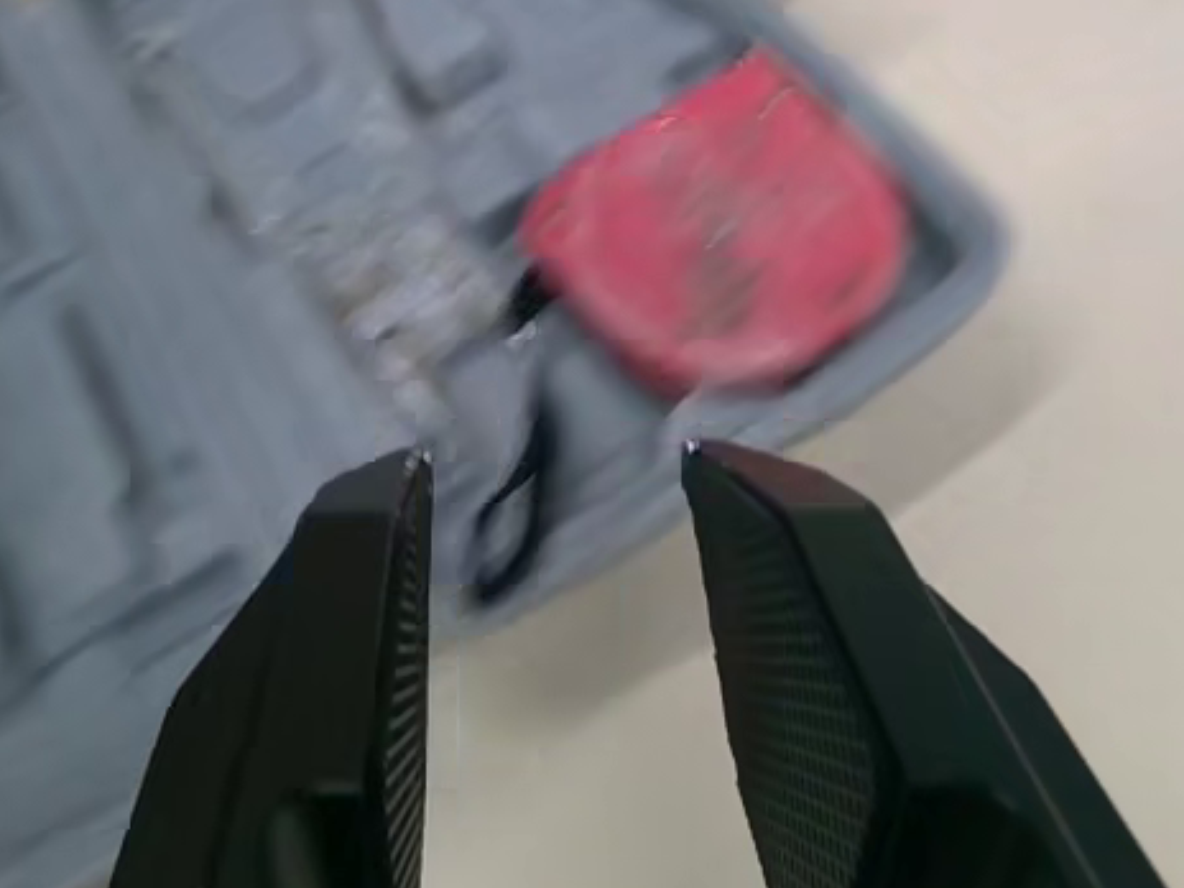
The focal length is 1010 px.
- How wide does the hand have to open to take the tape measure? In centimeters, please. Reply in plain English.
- Approximately 5.9 cm.
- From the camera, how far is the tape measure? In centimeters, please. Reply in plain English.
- I'd estimate 17.4 cm.
